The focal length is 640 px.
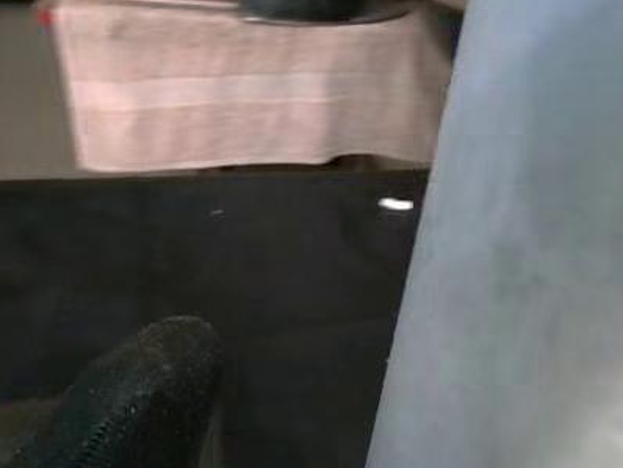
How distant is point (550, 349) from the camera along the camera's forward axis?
0.184ft

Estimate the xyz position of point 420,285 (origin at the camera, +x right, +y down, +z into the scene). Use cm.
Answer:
(1.2, 0.6, 6.7)

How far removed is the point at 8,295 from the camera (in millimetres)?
297

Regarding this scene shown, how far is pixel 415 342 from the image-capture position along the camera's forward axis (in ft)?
0.22

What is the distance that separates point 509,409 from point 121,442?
4.1cm

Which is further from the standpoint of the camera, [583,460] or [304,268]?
[304,268]

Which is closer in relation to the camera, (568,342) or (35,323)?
(568,342)

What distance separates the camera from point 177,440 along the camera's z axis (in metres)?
0.08

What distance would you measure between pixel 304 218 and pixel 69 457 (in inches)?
12.44

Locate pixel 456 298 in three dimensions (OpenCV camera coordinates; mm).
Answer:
(14, 6, 62)

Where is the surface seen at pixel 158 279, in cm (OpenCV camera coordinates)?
(-7.5, 2.3, 31.6)

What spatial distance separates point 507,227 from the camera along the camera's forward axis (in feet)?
0.18

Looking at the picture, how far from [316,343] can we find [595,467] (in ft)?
0.77

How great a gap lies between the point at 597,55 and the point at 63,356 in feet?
0.85

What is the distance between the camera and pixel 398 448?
7.1 cm

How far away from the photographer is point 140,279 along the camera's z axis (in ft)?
1.03

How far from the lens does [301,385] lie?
0.872ft

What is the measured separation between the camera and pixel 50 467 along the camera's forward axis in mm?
63

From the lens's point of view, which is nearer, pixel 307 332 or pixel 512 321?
pixel 512 321
